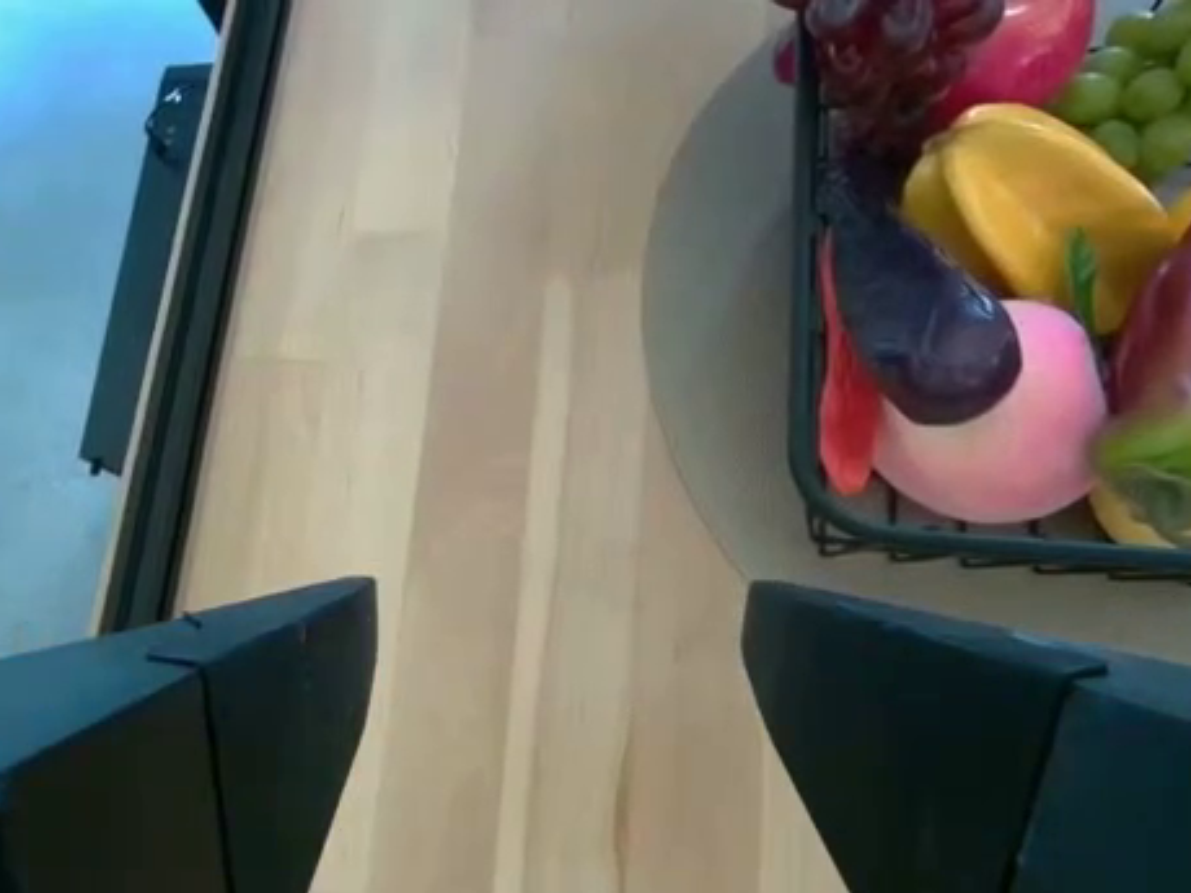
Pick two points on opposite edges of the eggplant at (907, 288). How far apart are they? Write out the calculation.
Physical size ≈ 3.7 cm
Edge pixels: (849, 338), (946, 256)
Size in pixels = √((946 − 849)² + (338 − 256)²) = 127 px
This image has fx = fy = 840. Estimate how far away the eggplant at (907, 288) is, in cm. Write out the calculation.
Distance = focal length × physical size ÷ size in pixels = 840 × 3.7 ÷ 127 = 24.5 cm
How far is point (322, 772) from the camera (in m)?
0.091
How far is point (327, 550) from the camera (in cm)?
35.7
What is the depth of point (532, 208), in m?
0.391
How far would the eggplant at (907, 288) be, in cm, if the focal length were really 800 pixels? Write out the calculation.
Distance = focal length × physical size ÷ size in pixels = 800 × 3.7 ÷ 127 = 23.3 cm
